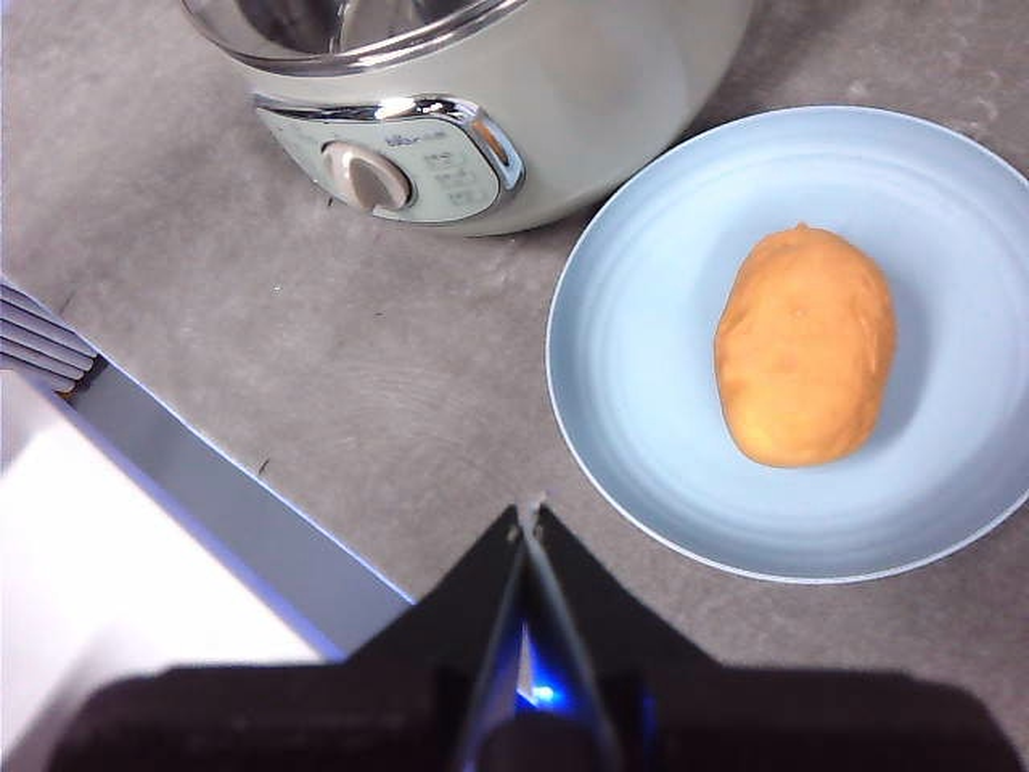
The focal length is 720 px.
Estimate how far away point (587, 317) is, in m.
0.333
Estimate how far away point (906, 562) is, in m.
0.250
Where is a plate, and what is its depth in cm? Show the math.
Pixel: (643, 370)
Endpoints: (787, 110), (787, 581)
Size in pixels = 581 - 110 = 471 px
Physical size: about 19.9 cm
Depth = focal length * physical size / size in pixels = 720 * 19.9 / 471 = 30.4 cm
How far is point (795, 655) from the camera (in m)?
0.271
